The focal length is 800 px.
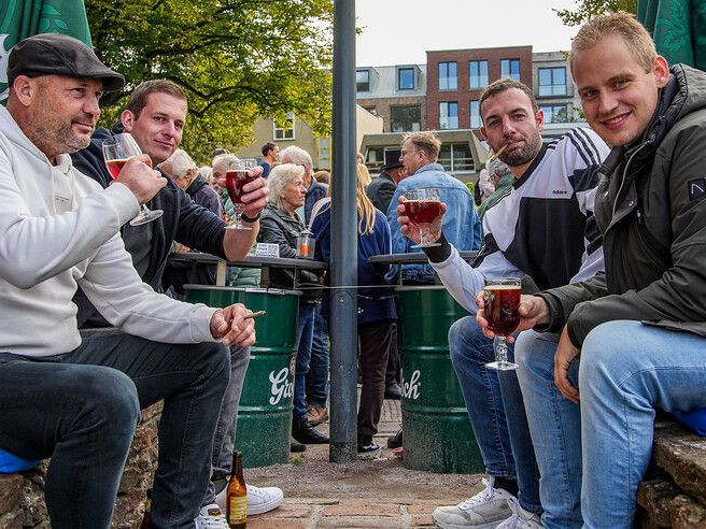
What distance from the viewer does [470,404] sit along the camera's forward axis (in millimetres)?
3854

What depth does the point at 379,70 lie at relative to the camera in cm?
7299

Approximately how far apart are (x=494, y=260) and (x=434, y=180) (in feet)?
7.65

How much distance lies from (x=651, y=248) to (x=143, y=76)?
16929 millimetres

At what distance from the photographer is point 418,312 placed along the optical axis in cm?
531

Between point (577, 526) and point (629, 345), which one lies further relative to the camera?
point (577, 526)

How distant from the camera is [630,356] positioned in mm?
2180

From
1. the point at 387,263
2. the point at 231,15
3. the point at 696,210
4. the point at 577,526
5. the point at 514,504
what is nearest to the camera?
the point at 696,210

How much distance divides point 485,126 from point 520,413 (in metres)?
1.49

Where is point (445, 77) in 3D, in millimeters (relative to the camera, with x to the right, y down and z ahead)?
(7767, -15765, 67229)

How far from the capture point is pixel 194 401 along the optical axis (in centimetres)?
318

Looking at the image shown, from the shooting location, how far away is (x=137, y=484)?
339cm

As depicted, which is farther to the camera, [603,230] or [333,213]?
[333,213]

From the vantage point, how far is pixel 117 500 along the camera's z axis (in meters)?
3.29

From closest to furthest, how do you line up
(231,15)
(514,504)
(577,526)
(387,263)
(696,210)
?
(696,210)
(577,526)
(514,504)
(387,263)
(231,15)

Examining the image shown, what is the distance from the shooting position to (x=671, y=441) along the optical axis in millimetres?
2191

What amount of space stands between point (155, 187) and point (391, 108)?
6699cm

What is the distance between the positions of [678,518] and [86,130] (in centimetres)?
232

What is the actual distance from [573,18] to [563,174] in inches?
580

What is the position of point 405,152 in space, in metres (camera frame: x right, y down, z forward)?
(0.46, -0.99, 6.99)

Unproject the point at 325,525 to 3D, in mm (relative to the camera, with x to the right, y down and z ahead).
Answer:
(-134, 1271, 3879)

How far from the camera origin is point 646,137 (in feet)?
8.09

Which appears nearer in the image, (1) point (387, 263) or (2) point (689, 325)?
(2) point (689, 325)
